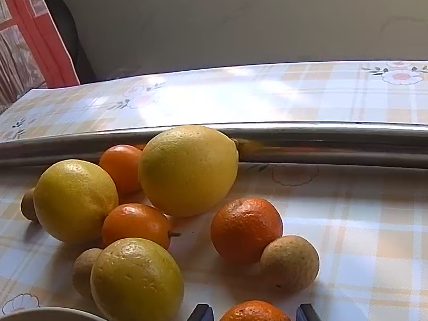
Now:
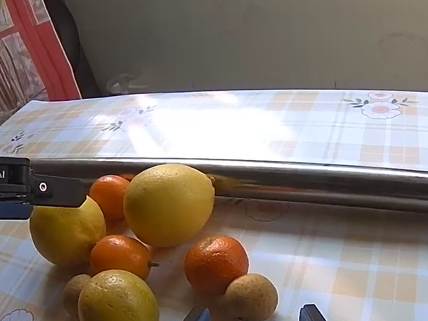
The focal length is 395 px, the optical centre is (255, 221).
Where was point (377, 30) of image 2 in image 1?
[379, 15]
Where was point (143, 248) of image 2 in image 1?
[162, 217]
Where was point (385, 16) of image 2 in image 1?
[387, 0]
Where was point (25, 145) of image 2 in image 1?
[27, 130]
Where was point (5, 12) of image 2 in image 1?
[2, 5]
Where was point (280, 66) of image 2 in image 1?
[282, 54]
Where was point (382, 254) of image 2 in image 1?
[425, 214]
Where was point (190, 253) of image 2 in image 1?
[217, 217]
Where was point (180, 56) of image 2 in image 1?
[180, 48]
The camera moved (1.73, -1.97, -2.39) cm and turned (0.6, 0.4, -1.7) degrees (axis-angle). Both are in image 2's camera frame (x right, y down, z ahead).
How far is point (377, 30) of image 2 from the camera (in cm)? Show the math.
Same point in image 1: (379, 15)
Lens distortion: too large to triangulate
Depth by eye ≈ 119.2 cm
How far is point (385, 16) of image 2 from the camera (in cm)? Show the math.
Same point in image 1: (387, 0)
Lens distortion: too large to triangulate
Depth by eye ≈ 114.6 cm
